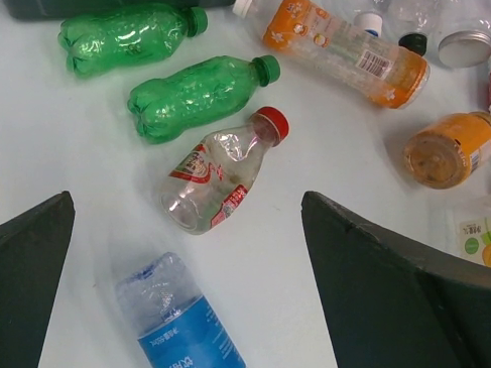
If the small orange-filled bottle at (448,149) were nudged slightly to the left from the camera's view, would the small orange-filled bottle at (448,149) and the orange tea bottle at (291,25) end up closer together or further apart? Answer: Closer together
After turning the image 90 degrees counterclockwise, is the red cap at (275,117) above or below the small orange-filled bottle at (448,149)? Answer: Below
